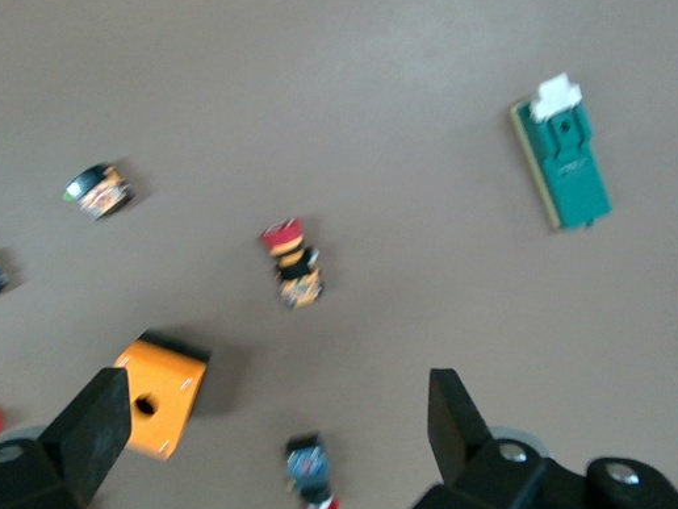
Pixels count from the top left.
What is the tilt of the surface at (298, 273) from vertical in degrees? 88°
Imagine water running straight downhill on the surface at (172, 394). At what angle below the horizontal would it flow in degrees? 1°
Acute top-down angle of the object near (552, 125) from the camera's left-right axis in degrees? 66°
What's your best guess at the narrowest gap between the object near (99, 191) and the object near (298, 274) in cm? 12.9 cm
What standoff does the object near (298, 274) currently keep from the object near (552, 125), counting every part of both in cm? 20.6 cm
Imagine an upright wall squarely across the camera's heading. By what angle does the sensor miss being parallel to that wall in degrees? 78°
